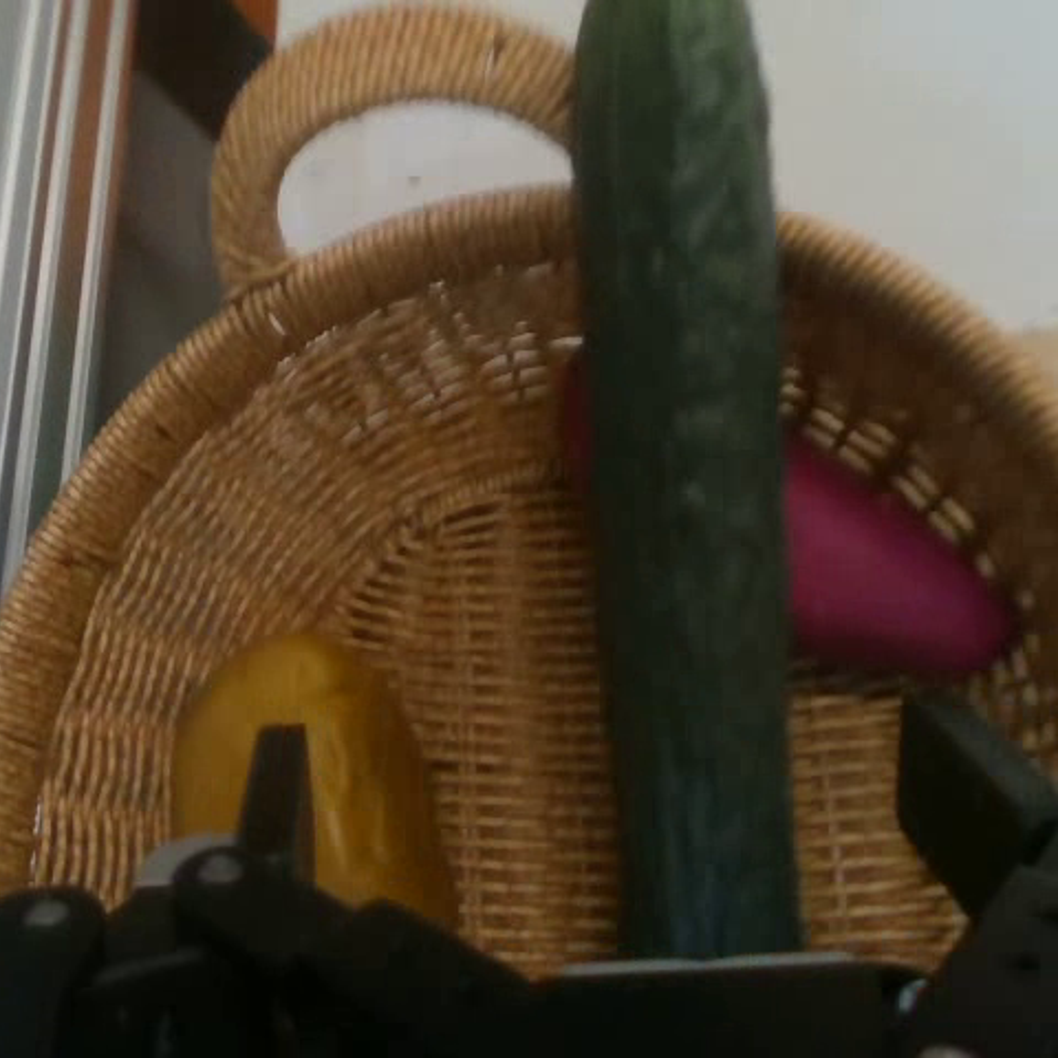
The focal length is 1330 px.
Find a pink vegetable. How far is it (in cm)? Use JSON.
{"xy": [884, 596], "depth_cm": 27.6}
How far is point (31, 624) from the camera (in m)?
0.327
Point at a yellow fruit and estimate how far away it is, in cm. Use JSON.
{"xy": [375, 814], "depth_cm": 28.8}
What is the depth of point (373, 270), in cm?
31.6
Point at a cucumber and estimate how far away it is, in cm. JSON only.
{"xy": [677, 241], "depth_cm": 24.4}
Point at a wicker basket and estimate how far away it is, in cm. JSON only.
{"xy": [336, 463], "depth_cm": 35.0}
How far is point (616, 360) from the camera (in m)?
0.254
